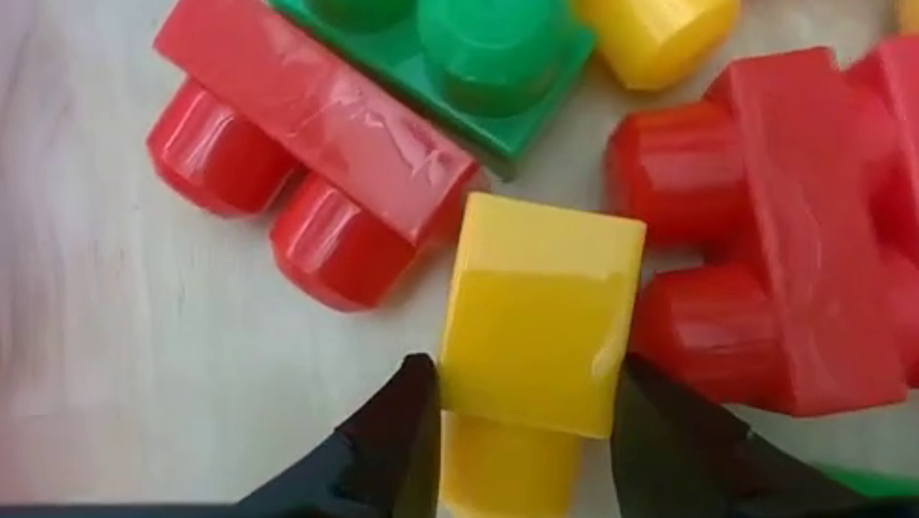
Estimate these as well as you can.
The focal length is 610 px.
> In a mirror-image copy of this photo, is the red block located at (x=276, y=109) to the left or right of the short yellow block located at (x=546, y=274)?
Right.
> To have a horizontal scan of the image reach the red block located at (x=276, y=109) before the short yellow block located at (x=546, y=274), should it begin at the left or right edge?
Left.
